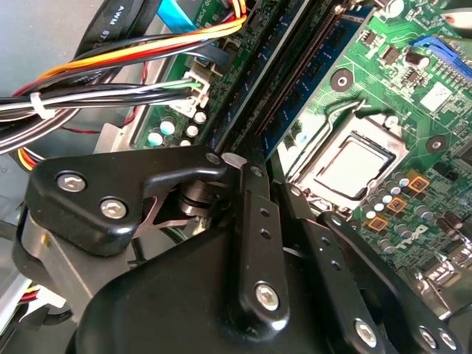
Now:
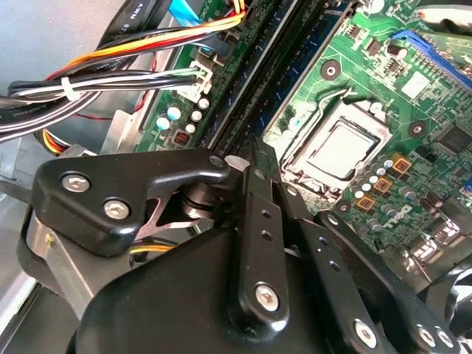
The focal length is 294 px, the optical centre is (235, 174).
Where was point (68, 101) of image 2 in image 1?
[41, 119]
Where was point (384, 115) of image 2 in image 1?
[400, 129]
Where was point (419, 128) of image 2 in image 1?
[438, 144]
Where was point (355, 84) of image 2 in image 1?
[368, 96]
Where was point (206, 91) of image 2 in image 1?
[202, 105]
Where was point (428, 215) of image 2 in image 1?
[445, 236]
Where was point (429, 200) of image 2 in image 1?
[447, 221]
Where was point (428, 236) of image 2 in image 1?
[444, 257]
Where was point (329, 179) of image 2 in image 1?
[338, 198]
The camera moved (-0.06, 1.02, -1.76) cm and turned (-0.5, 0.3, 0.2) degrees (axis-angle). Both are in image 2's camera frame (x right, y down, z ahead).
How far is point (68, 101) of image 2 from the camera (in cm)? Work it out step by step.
In image 1: (41, 119)
Lens distortion: small
Corrected for the turn = (41, 119) rotated by (0.5, -0.3, -0.2) degrees = (38, 117)
Shift in x = 38 - 68 = -30 px
Pixels from centre = 38 - 235 = -197 px
Depth = (focal length * move right - pixels from centre * move ahead) / shift = (294 * (-0.06) - (-197) * (-1.76)) / (-30) = (-17.64 - 346.72) / (-30) = -364.36 / (-30) = 12.1 cm
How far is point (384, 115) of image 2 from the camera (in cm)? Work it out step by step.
In image 1: (400, 129)
Lens distortion: small
Corrected for the turn = (400, 129) rotated by (0.5, -0.3, -0.2) degrees = (398, 126)
Shift in x = 398 - 384 = 14 px
Pixels from centre = 398 - 235 = 163 px
Depth = (focal length * move right - pixels from centre * move ahead) / shift = (294 * (-0.06) - 163 * (-1.76)) / 14 = (-17.64 - (-286.88)) / 14 = 269.24 / 14 = 19.2 cm
